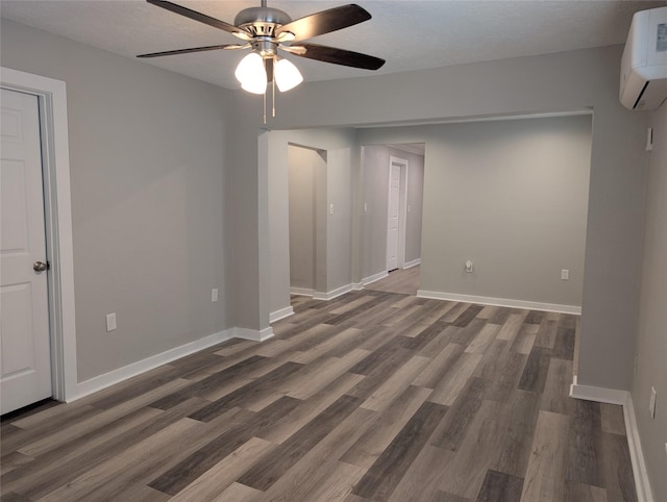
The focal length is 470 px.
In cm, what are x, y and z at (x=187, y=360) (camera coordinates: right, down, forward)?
(-122, 92, 390)

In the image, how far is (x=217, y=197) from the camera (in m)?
4.29

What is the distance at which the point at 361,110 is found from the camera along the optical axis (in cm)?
377

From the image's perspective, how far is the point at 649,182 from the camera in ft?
9.22

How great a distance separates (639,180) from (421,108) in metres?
1.55

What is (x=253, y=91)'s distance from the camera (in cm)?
215

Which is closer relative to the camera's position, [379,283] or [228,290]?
[228,290]

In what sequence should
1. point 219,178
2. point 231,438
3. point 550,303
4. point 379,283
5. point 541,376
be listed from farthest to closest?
point 379,283 > point 550,303 > point 219,178 > point 541,376 > point 231,438

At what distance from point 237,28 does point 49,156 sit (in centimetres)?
172

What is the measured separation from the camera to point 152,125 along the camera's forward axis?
361 centimetres

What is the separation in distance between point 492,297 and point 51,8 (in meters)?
5.32

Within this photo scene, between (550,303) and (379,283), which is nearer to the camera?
(550,303)

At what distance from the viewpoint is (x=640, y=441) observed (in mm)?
2400

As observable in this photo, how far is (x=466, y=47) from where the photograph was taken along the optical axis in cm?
302

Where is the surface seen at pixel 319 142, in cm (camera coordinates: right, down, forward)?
(-17, -135, 577)

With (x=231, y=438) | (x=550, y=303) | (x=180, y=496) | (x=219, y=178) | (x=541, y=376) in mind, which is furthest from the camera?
(x=550, y=303)

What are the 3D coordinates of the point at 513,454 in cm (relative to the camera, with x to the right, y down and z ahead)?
(97, 110, 252)

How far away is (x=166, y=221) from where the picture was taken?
377cm

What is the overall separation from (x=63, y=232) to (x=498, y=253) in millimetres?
4809

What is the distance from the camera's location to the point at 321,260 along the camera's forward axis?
6.12 m

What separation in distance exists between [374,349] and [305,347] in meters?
0.63

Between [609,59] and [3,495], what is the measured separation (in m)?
4.11
